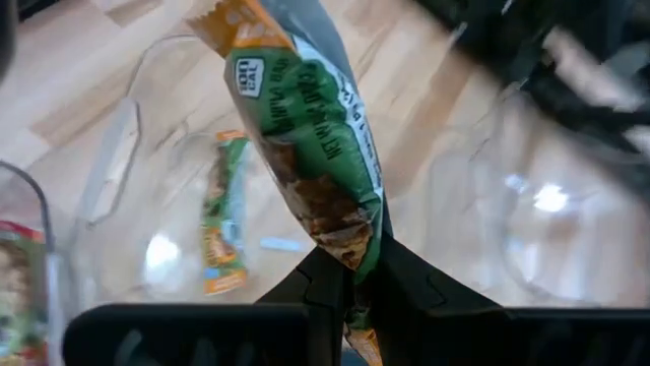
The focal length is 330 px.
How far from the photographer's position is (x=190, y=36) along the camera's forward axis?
317 mm

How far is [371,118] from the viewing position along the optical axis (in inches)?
14.18

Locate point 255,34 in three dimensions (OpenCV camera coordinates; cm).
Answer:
(-1.4, -2.9, 6.3)

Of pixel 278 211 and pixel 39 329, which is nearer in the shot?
pixel 39 329

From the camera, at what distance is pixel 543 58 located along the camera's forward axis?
43.9 centimetres

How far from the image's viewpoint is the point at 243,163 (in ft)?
0.899

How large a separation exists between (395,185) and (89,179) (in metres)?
0.272

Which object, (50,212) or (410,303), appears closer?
(410,303)

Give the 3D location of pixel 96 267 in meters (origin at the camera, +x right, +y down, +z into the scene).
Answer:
(-0.170, 0.060, 0.240)

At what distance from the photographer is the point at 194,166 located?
28.3 cm

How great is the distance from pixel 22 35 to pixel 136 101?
9.9 cm

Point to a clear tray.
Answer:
[113,172]

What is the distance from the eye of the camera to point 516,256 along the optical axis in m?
0.371

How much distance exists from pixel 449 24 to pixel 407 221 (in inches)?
11.27

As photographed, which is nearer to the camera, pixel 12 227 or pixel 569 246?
pixel 12 227

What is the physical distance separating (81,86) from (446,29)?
425mm

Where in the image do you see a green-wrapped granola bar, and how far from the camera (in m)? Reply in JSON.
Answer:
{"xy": [310, 133], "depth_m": 0.068}

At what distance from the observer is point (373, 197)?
0.244 ft

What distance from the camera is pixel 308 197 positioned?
7.4 cm
